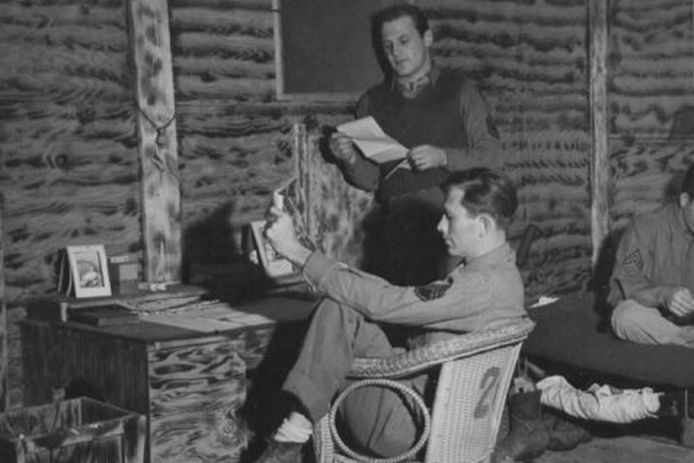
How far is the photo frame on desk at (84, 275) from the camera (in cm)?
581.2
